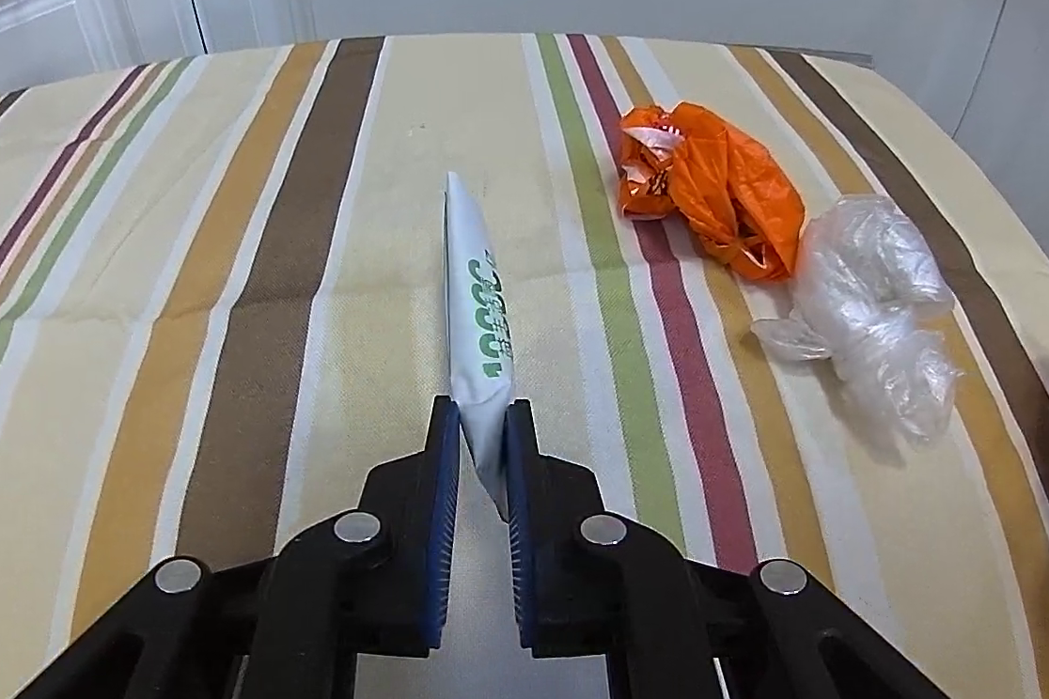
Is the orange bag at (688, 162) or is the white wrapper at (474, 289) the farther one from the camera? orange bag
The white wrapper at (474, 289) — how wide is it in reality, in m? 0.014
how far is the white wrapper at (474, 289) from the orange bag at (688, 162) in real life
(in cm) 9.4
